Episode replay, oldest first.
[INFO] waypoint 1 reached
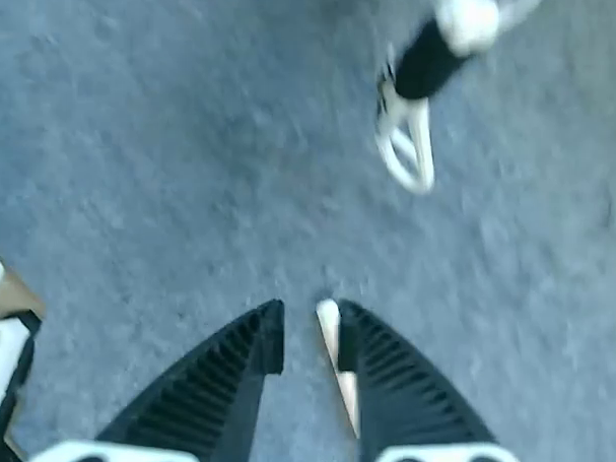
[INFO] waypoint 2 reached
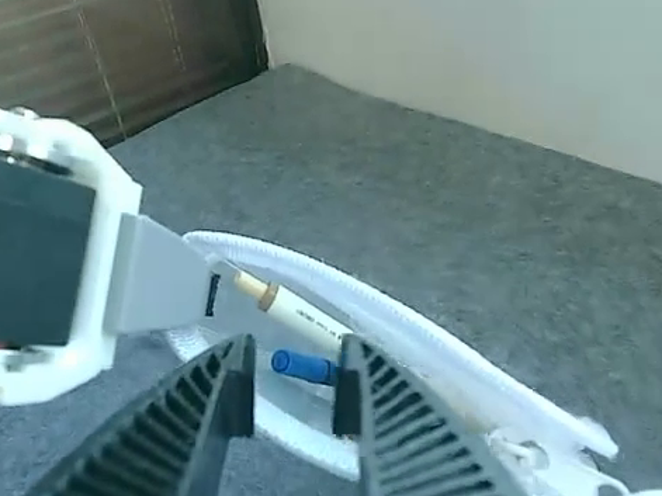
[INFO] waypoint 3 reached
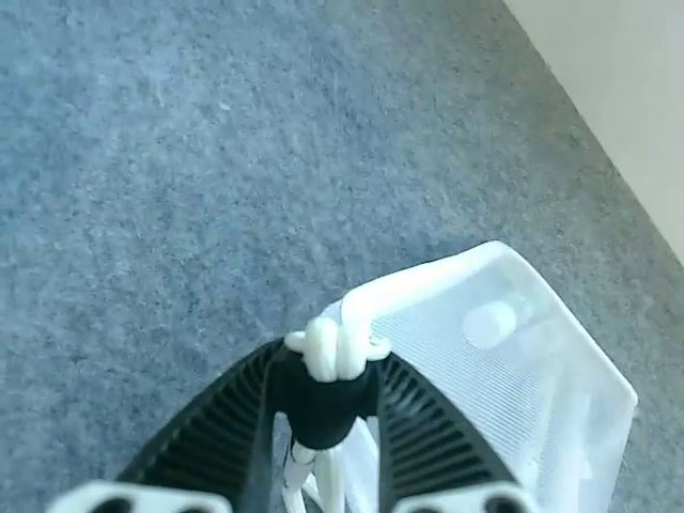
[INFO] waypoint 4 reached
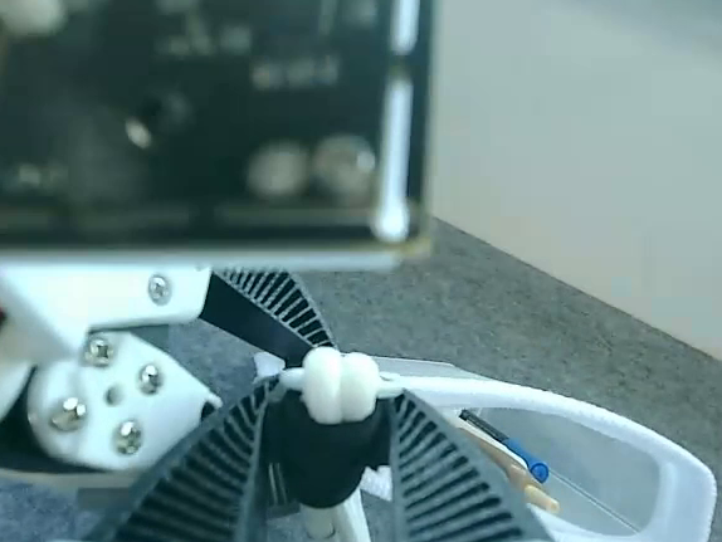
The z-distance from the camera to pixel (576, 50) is 43.3cm.
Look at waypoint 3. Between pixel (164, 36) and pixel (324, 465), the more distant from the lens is pixel (164, 36).
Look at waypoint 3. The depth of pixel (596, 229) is 39.8cm.
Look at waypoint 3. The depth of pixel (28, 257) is 18.8cm.
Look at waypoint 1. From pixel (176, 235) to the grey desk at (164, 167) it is 3.7cm.
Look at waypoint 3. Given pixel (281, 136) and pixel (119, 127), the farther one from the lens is pixel (281, 136).
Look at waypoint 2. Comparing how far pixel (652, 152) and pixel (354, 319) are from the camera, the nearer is pixel (354, 319).
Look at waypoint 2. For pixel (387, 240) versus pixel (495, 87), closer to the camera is pixel (387, 240).
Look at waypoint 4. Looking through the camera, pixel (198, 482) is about 8.8cm away.
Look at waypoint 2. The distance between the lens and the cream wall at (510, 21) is 48.8cm.
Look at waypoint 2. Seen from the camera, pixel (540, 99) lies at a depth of 50.2cm.
